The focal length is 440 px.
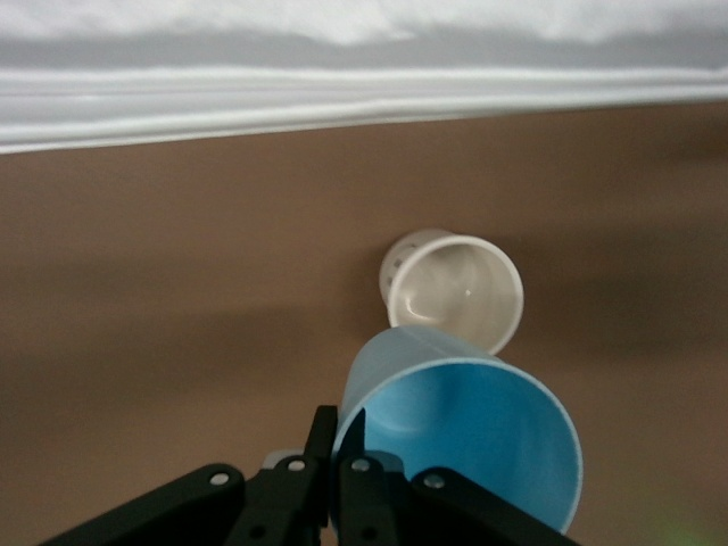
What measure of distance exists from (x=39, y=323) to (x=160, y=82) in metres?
0.221

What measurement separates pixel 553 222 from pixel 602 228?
0.149 ft

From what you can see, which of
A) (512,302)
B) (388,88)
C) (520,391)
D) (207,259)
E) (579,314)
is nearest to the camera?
(520,391)

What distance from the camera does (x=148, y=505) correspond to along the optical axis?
99mm

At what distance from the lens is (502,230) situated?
376mm

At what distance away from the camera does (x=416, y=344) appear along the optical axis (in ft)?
0.546

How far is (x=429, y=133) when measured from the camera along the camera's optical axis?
0.353 m

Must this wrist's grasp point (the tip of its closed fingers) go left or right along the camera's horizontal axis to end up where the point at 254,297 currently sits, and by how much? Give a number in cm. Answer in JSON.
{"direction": "left", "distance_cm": 8.5}

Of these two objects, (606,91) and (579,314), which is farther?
(579,314)

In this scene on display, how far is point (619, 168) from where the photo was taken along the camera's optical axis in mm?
371

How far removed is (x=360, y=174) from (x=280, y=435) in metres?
0.243

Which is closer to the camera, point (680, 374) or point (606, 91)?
point (606, 91)

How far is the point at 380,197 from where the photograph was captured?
36.2 centimetres

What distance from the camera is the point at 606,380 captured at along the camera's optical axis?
41.7cm

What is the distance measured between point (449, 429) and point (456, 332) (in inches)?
7.12

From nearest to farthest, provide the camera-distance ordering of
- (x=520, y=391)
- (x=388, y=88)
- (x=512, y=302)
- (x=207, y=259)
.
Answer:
(x=520, y=391), (x=512, y=302), (x=388, y=88), (x=207, y=259)

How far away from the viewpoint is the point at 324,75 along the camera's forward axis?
0.332 m

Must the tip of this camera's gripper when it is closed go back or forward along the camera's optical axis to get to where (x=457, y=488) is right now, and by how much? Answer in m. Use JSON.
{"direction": "back", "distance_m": 0.057}

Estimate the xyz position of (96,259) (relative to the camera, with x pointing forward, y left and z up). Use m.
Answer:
(0.354, 0.220, 0.015)

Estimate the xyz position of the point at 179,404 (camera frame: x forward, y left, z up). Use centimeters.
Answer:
(38.8, 16.7, -11.2)

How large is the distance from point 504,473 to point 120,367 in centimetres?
33.8

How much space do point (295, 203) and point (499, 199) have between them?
0.170 m

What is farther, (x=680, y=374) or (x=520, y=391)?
(x=680, y=374)

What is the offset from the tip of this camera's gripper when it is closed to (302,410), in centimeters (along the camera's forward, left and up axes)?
(23.5, 4.9, -5.7)

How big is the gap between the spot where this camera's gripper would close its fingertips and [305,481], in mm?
55

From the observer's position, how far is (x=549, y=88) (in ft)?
1.149

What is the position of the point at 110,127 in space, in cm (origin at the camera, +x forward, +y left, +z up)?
(32.8, 19.3, 11.3)
